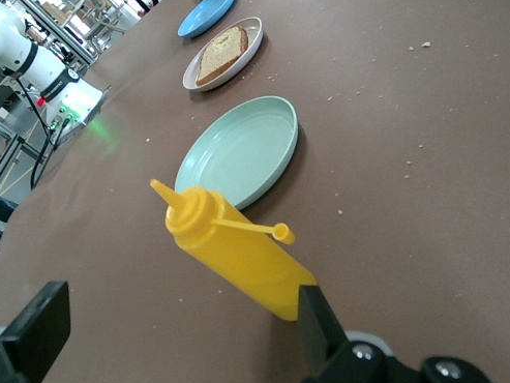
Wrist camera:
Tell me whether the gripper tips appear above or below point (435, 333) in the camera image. Above.
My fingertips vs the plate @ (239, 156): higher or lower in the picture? Lower.
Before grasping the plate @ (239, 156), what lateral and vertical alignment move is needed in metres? Right by 0.050 meters; up by 0.002 meters.
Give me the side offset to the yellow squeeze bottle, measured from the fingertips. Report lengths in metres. Right by 0.009 meters.
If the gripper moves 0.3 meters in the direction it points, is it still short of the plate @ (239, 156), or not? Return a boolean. True
